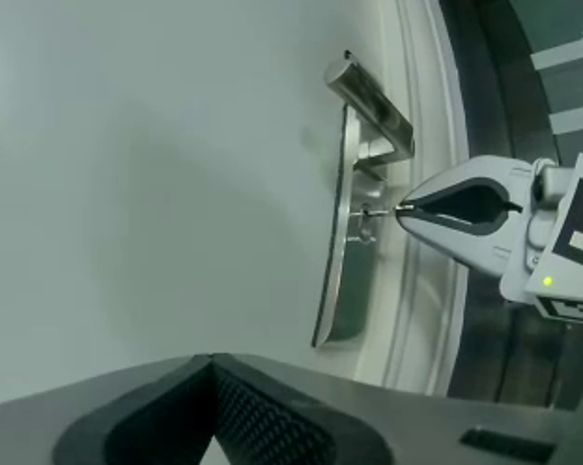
From the camera, how far is the key at (404, 206)? -> 25.7cm.
How far does the camera sit from the spot at (342, 92)? -> 20.6cm.
Distance of the spot at (320, 210) from the lens? -> 27.0cm.
Give me the range from the camera to the spot at (322, 284). -> 27.1cm.
depth of the spot at (296, 279) -> 24.6cm.
